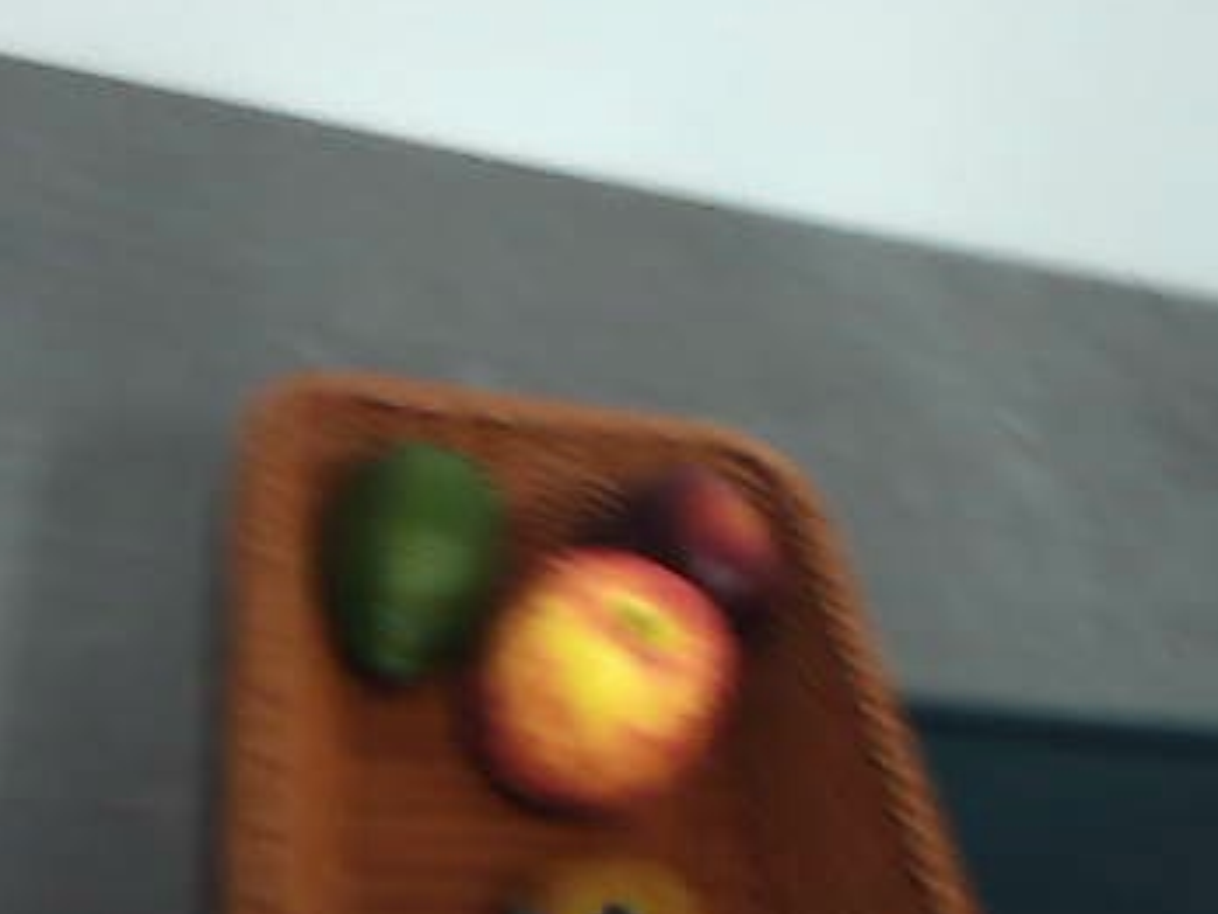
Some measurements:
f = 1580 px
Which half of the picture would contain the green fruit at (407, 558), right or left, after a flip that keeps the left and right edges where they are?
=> left
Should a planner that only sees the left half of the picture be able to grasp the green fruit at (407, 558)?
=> yes
